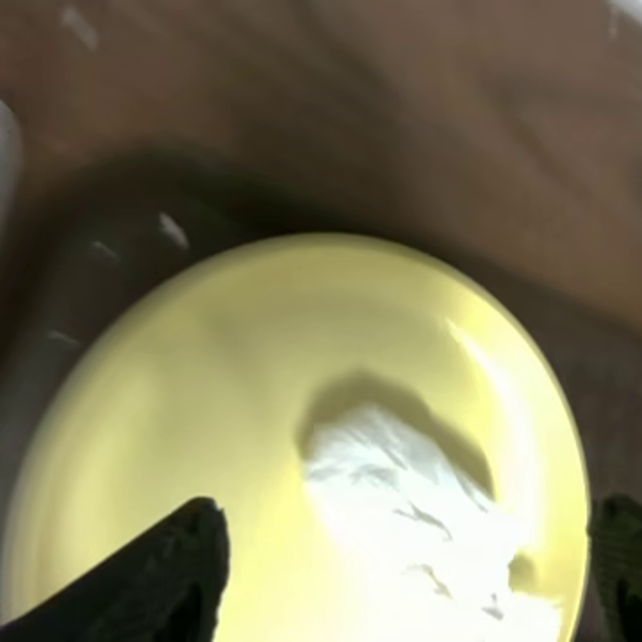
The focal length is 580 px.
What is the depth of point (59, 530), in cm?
15.9
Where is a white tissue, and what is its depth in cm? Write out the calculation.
Pixel: (409, 514)
Edge pixels: (385, 580), (483, 492)
Apparent size = √((483 - 385)² + (580 - 492)²) = 132 px
Physical size ≈ 4.7 cm
Distance from the camera = focal length · physical size / apparent size = 580 · 4.7 / 132 = 20.7 cm
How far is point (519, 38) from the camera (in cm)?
27.3
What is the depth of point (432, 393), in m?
0.21
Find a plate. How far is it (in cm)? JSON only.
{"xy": [318, 323], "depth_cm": 20.0}
